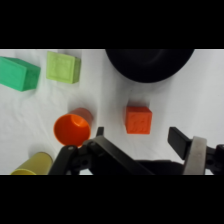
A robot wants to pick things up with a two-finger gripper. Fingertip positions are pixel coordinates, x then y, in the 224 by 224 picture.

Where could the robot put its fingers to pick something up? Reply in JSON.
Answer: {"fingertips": [[120, 119], [153, 120]]}

